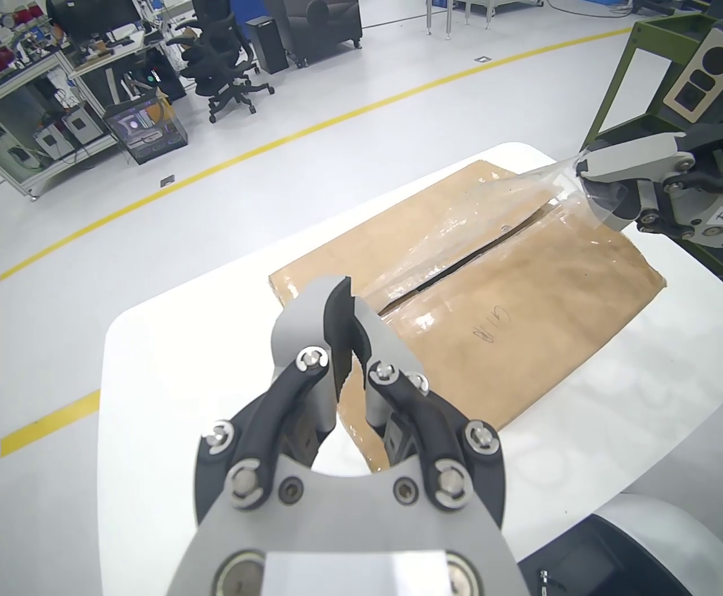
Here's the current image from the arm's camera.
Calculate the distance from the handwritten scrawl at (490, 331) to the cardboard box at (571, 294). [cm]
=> 8.3 centimeters.
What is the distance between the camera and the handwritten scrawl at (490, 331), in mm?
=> 227 millimeters.
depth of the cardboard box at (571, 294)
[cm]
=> 23.0 centimeters.
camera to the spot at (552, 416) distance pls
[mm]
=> 324 millimeters.
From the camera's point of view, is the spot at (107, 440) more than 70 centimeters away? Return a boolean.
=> False
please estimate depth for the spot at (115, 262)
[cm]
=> 158.7 centimeters.
